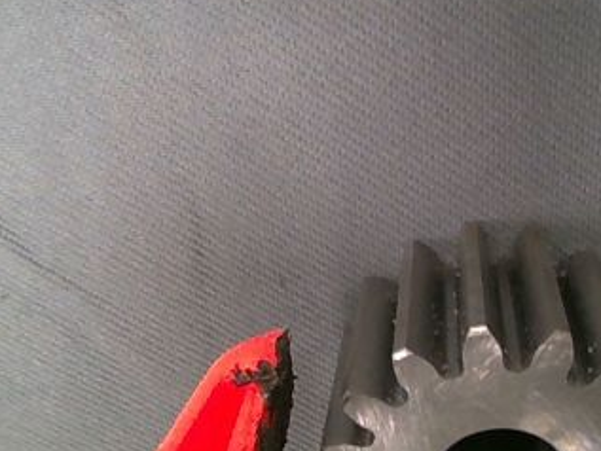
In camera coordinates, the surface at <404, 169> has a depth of 99 mm.
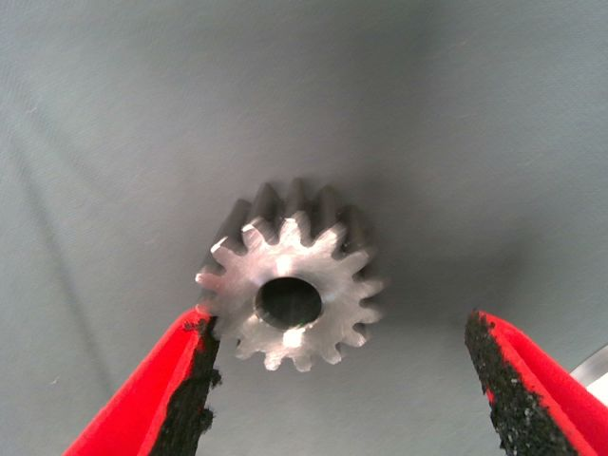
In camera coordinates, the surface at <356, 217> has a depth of 103 mm.
